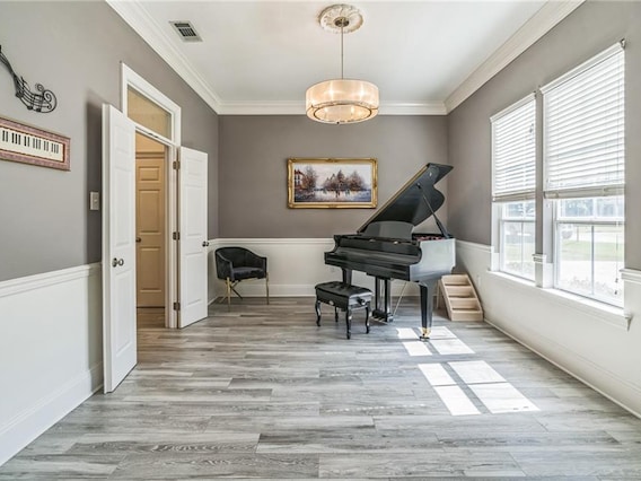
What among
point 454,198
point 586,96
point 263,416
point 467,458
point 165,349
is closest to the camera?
point 467,458

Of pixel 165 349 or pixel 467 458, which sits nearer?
pixel 467 458

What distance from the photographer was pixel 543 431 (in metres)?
2.00

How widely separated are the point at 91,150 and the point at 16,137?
2.15 ft

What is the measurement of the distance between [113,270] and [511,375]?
3.11 m

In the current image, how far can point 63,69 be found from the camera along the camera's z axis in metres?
2.23

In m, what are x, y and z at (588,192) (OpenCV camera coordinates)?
(1.99, -0.36, 2.59)

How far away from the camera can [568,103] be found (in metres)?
2.80

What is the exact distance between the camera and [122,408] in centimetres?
229

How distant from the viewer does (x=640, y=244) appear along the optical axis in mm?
2147

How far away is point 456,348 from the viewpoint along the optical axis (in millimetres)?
3330

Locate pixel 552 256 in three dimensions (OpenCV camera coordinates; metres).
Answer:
(2.05, 0.14, 3.09)

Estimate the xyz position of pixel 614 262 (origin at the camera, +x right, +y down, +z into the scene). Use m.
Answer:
(2.07, 0.15, 2.45)

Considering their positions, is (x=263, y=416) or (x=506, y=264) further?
(x=506, y=264)

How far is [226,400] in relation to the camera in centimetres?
238

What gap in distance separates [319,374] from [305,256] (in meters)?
2.93

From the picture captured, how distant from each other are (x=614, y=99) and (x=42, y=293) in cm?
382

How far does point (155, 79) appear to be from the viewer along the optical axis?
3.44 metres

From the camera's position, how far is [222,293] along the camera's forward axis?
5.55 m

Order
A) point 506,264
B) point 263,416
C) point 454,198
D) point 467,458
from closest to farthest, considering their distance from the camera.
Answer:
1. point 467,458
2. point 263,416
3. point 506,264
4. point 454,198

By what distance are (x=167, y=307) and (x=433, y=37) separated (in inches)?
158

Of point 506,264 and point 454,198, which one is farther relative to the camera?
point 454,198

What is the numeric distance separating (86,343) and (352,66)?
3712 mm
